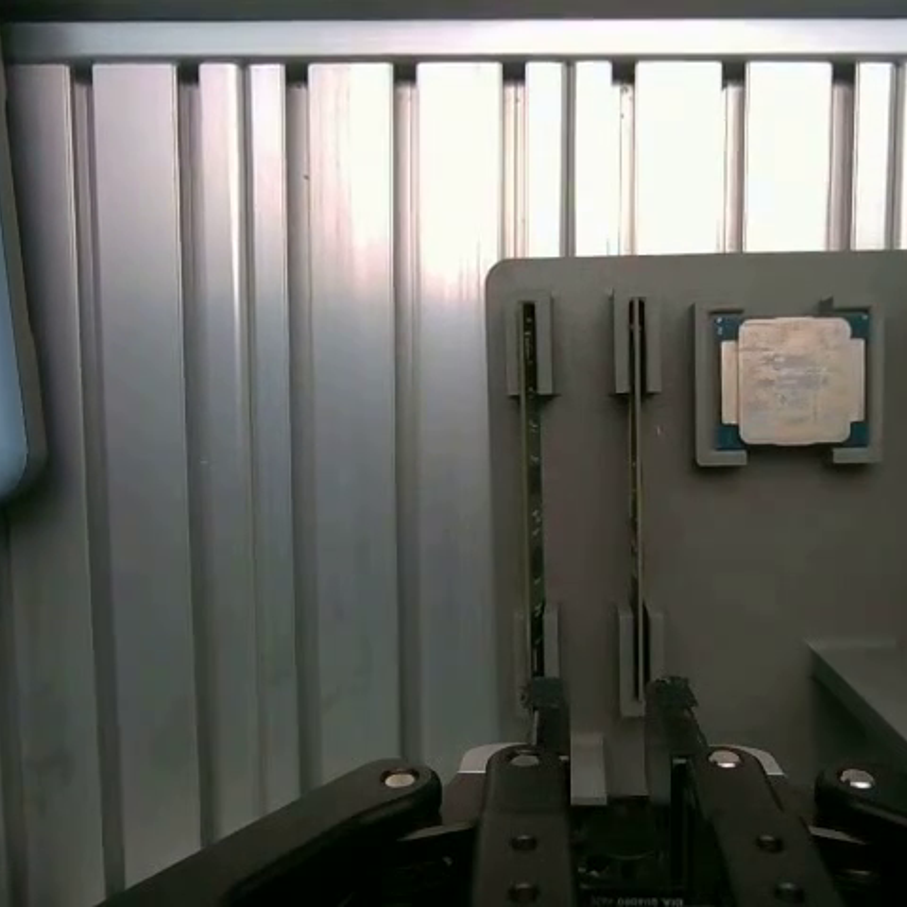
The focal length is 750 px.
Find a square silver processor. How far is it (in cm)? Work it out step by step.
Location: (796, 392)
Edges: (724, 381), (864, 381)
Size in the image = 864 − 724 = 140 px
True size ≈ 4.8 cm
Depth = focal length × true size / size in the image = 750 × 4.8 / 140 = 25.7 cm
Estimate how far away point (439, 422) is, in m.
0.28
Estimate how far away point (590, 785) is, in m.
0.25
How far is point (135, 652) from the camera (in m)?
0.28
